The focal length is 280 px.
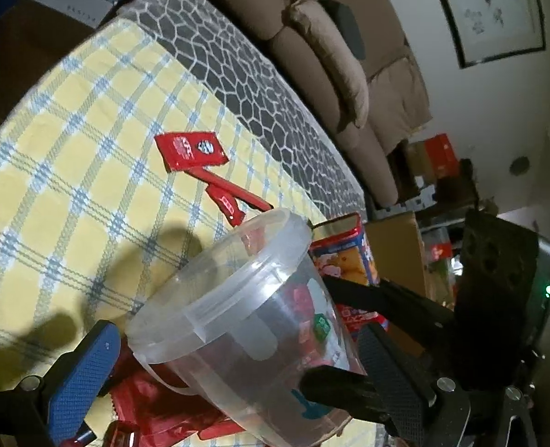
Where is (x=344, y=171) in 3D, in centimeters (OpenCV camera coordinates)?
(16.6, -12.3, 65.2)

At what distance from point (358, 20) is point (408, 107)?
0.643 meters

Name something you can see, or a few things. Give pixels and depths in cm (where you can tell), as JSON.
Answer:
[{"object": "clear plastic tub", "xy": [253, 341]}, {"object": "brown sofa", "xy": [336, 51], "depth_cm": 83.8}, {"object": "cardboard box", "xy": [396, 244], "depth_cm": 44.0}, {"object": "yellow checked tablecloth", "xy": [65, 166], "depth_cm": 12.2}]

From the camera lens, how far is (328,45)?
0.818m

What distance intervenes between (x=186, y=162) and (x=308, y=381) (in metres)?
0.169

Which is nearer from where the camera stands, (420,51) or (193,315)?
(193,315)

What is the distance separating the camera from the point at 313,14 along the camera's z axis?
2.450ft

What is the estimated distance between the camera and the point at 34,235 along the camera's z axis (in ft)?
0.328

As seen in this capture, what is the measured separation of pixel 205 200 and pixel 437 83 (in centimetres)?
222.5

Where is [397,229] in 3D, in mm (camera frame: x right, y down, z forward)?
(210, 7, 453)

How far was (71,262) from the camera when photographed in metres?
0.115

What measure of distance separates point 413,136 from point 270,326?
8.454 ft

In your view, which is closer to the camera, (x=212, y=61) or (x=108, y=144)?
(x=108, y=144)

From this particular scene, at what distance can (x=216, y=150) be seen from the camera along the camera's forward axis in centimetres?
23.9

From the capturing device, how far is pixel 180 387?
0.137 meters

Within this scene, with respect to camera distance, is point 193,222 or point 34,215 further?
point 193,222

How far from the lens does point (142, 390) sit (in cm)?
12.3

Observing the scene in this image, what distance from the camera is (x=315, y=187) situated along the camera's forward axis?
0.439 m
